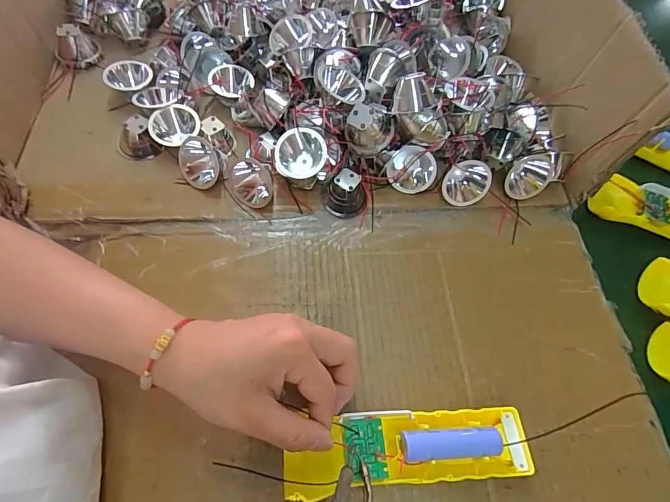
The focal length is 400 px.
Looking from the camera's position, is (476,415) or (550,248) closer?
(476,415)

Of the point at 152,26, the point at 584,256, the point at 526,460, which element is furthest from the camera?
the point at 152,26

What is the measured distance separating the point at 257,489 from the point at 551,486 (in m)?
0.193

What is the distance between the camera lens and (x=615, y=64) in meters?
0.317

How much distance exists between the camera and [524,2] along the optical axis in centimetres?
42.2

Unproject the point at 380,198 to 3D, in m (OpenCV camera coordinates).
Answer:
(0.042, -0.049, 0.366)

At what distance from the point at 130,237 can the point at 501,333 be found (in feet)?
1.031

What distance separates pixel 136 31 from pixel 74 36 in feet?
0.194

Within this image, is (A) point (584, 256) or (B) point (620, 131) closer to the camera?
(B) point (620, 131)

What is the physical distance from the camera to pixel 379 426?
0.256 m

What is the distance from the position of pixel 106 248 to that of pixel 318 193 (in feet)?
0.609

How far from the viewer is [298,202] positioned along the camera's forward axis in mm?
360

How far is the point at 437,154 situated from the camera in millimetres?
372

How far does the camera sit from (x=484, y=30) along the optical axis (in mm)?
440

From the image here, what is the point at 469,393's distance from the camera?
291 mm

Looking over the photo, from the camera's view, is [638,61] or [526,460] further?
[638,61]

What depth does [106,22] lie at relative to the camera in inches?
15.68

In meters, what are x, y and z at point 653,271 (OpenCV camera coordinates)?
(0.266, 0.017, 0.336)

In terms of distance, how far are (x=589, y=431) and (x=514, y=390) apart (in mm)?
53

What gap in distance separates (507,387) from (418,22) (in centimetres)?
33.5

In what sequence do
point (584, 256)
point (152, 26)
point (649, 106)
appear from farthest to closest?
point (152, 26) > point (584, 256) > point (649, 106)

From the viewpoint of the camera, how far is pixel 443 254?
1.141 feet

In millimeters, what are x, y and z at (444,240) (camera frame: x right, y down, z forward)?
(96, -9, 352)
